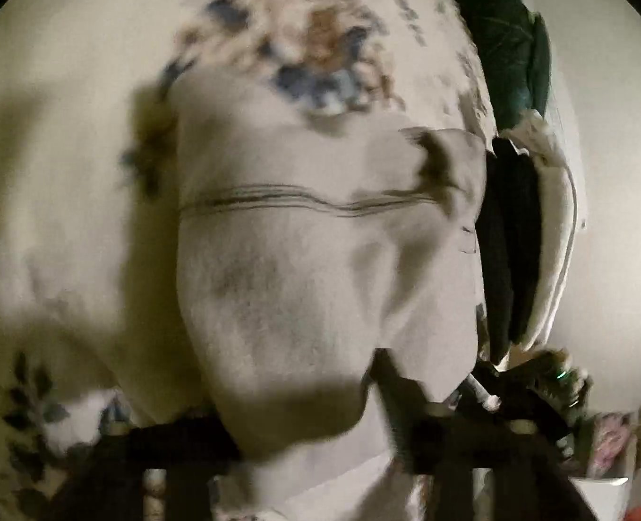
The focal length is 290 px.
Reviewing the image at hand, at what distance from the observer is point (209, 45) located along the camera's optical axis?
0.287 ft

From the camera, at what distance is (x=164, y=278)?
0.095 metres

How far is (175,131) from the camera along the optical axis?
94 mm

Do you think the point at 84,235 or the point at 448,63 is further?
the point at 448,63

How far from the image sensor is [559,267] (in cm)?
30.8

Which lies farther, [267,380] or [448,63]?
[448,63]

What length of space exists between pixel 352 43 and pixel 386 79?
3.8 cm

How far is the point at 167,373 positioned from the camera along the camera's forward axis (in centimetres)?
9.3

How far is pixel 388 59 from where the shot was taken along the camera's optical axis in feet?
0.585

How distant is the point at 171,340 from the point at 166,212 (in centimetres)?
4.8

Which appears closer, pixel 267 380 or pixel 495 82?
pixel 267 380

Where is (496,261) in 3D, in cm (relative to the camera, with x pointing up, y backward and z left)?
(0.1, -35.9, -25.0)

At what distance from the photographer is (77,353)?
0.073 m

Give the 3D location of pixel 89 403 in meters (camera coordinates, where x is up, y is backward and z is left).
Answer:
(-0.052, -0.072, 0.086)

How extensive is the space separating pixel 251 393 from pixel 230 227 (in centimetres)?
5.1

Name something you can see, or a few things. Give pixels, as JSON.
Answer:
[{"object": "dark green cushion", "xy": [508, 39]}, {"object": "pale grey fabric garment", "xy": [315, 289]}]

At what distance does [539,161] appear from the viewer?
0.292 m

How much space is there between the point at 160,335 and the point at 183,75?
0.325 ft
